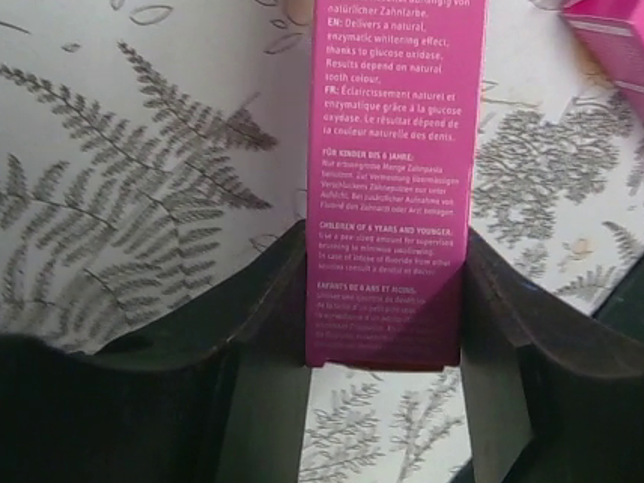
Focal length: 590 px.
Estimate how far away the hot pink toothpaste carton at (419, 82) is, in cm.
11.3
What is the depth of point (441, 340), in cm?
11.9
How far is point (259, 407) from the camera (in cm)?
7.5
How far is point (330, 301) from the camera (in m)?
0.12
